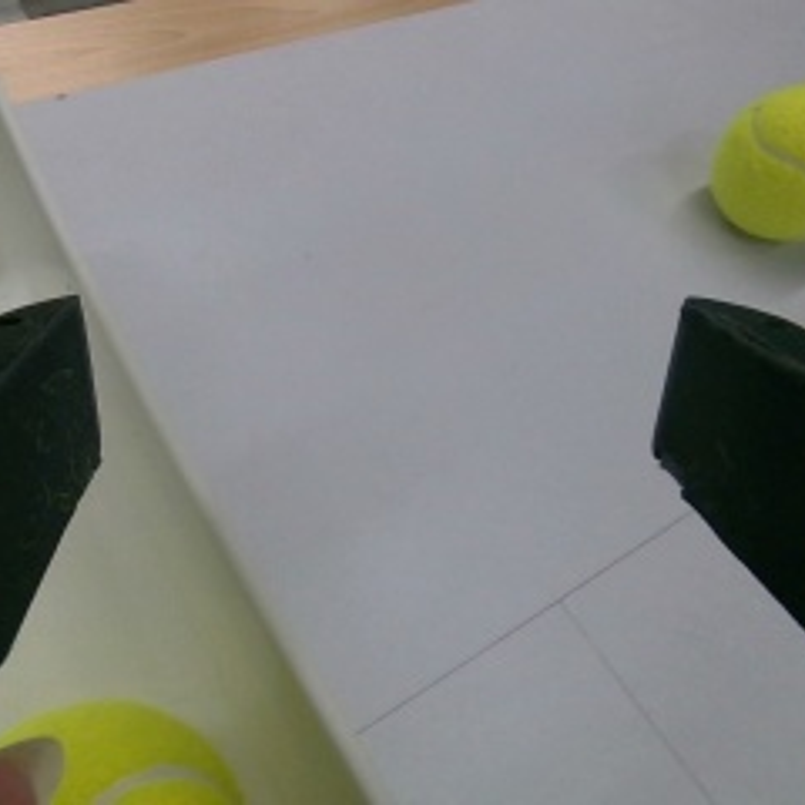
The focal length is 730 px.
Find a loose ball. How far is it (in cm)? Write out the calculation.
Position in the image: (799, 159)
Endpoints: (799, 85), (799, 239)
Apparent size = 239 - 85 = 154 px
Real size ≈ 6.4 cm
Depth = focal length · real size / apparent size = 730 · 6.4 / 154 = 30.3 cm
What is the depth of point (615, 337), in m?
0.293
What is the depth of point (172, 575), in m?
0.207
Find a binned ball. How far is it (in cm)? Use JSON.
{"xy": [125, 763], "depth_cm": 17.9}
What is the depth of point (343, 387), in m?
0.265
